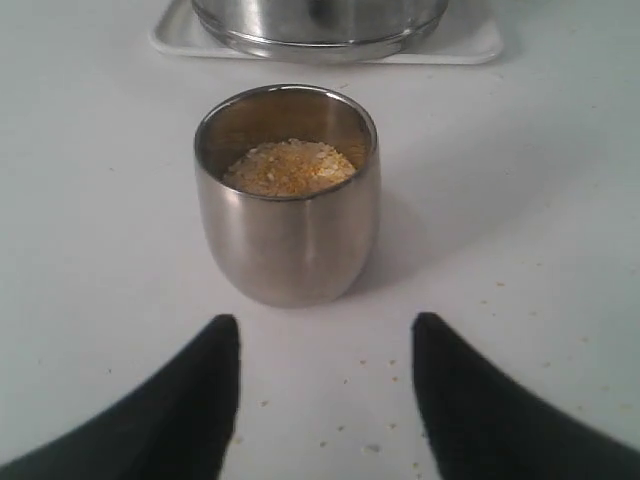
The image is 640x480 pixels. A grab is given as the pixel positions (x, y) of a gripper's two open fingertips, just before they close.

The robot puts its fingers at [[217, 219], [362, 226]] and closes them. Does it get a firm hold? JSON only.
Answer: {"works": false, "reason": "too_narrow"}

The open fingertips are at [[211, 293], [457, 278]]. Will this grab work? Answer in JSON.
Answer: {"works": false, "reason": "slips"}

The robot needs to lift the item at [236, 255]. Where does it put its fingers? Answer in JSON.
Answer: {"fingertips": [[192, 242], [391, 228]]}

